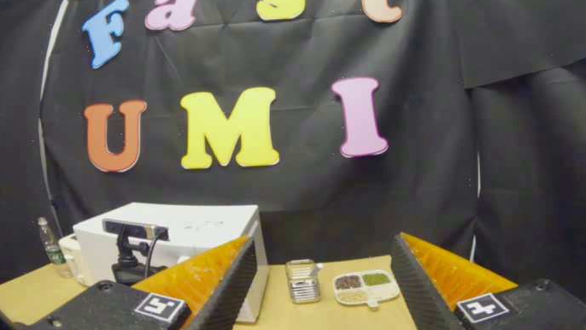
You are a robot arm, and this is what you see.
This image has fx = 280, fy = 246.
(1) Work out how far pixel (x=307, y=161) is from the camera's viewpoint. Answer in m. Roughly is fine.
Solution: around 0.93 metres
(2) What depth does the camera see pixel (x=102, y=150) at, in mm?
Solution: around 917 millimetres
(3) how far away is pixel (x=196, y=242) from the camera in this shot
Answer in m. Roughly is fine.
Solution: around 0.50 metres
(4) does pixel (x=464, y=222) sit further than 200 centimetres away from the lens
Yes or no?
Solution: no
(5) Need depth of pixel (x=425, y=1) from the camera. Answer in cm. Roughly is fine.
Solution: around 83 centimetres
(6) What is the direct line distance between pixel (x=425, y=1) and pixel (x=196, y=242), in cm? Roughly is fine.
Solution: around 122 centimetres
